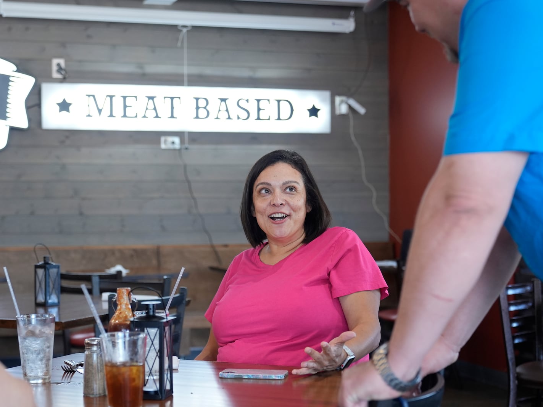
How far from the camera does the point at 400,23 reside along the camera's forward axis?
18.5 feet

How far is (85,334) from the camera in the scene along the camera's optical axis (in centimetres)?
365

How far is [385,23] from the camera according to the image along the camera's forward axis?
19.3 ft

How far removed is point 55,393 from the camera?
1.35m

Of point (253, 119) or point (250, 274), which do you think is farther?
point (253, 119)

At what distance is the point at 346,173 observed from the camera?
576 centimetres

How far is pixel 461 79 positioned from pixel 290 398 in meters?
0.74

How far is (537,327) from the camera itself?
327cm

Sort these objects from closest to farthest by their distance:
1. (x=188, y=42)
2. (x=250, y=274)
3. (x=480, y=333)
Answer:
(x=250, y=274), (x=480, y=333), (x=188, y=42)

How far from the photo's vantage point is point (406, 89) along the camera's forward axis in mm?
5551

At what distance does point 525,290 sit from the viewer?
325 centimetres

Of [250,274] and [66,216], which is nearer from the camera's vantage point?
[250,274]

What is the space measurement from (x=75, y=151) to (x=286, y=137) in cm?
186

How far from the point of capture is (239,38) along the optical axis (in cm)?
562

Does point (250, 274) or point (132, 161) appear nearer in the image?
point (250, 274)

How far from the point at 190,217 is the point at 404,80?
7.54 feet

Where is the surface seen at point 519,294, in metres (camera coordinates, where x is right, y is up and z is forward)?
(1.34, -0.49, 3.34)

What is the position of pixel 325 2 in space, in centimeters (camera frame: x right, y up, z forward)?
(49, 182, 558)

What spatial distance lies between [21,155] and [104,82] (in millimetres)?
941

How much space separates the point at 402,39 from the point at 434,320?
5.16 m

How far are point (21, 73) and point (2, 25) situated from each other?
0.44 metres

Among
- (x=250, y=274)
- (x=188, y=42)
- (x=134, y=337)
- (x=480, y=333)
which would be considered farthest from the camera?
(x=188, y=42)

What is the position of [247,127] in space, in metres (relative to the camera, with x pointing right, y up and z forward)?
(-0.21, 0.68, 5.58)
